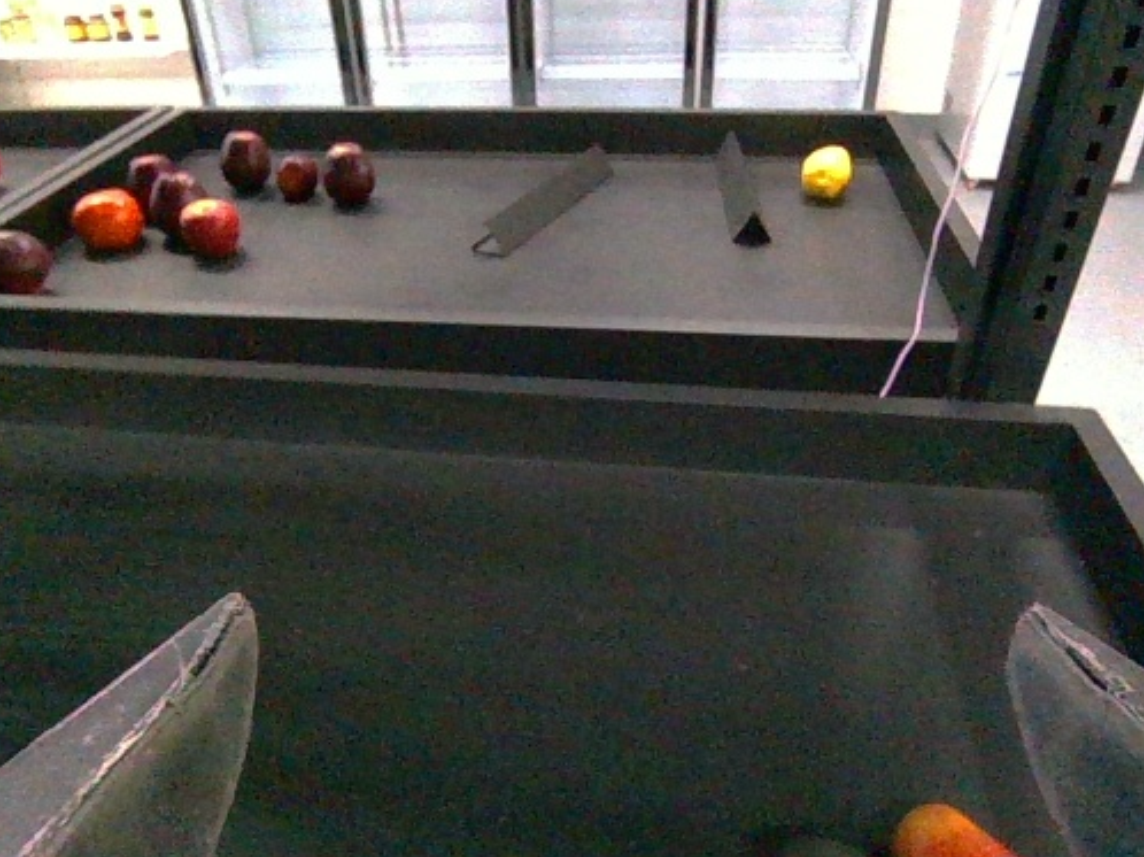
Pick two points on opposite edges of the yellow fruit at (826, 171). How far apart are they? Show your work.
Real span ≈ 8.4 cm
Edge pixels: (826, 145), (826, 205)
Span in pixels = 205 - 145 = 60 px
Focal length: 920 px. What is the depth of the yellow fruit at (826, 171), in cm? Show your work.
Distance from the camera = focal length × real span / span in pixels = 920 × 8.4 / 60 = 128.8 cm
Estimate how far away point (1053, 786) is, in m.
0.090
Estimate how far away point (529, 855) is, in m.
0.501
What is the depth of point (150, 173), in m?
1.296
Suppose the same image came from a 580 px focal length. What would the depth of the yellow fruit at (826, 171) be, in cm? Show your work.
Distance from the camera = focal length × real span / span in pixels = 580 × 8.4 / 60 = 81.2 cm
